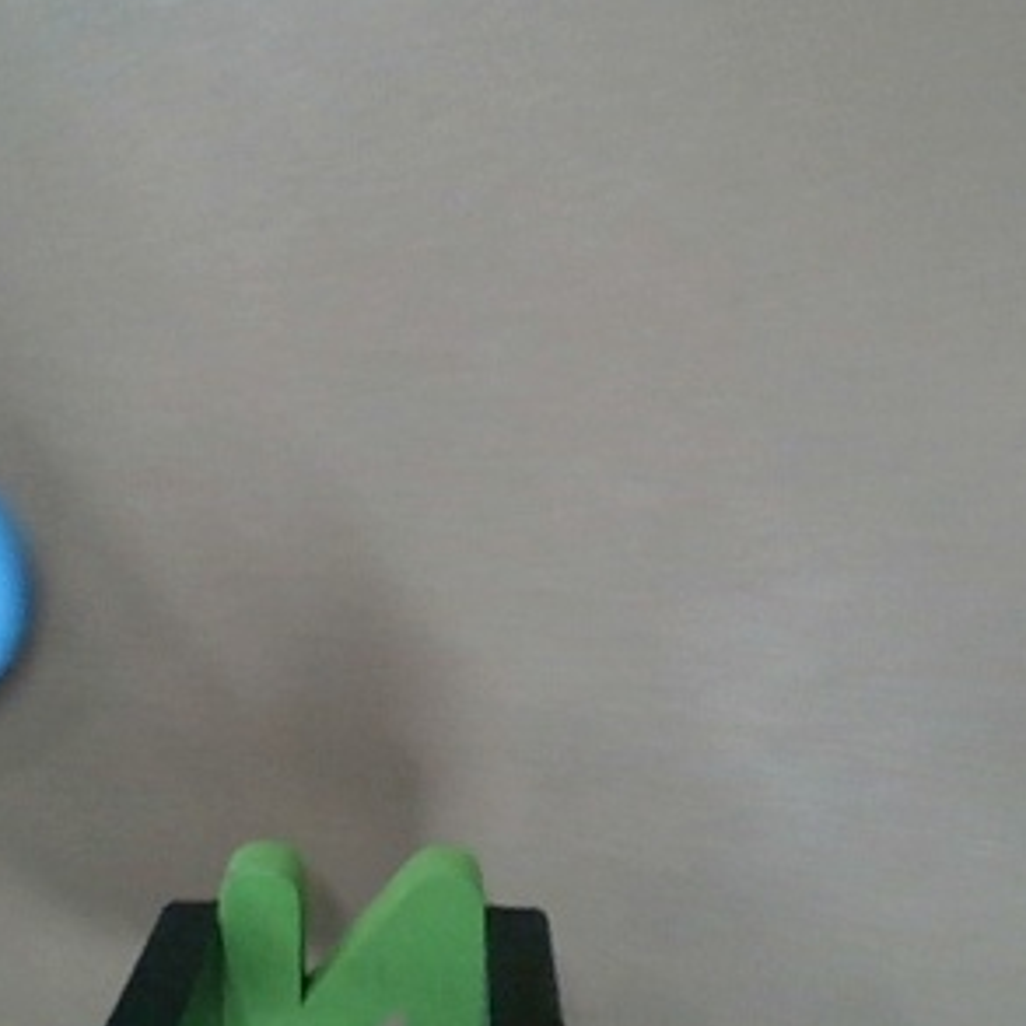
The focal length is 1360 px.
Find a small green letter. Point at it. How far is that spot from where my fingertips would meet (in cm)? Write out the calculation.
Where the fingertips would meet: pixel (353, 1025), depth ≈ 16.4 cm
Small green letter: pixel (414, 954), depth ≈ 14.4 cm
Ahead = object depth − fingertip depth = 14.4 − 16.4 = -2.0 cm
Right of the fingertips ≈ 0.8 cm
Down from the fingertips ≈ -1.5 cm
Distance = √(ahead² + right² + down²) = √((-2.0)² + 0.8² + (-1.5)²) = 2.6 cm
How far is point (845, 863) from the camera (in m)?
0.178
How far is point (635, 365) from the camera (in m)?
0.169
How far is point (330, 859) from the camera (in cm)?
17.3
